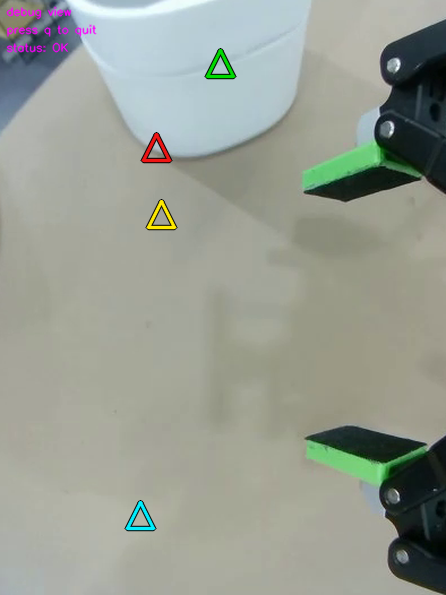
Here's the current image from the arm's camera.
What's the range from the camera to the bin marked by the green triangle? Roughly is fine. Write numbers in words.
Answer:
eighteen centimetres
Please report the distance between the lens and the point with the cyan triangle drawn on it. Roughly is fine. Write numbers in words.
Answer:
twenty-four centimetres
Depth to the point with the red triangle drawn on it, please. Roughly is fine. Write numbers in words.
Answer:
twenty-seven centimetres
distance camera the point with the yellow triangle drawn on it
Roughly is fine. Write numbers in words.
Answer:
twenty-seven centimetres
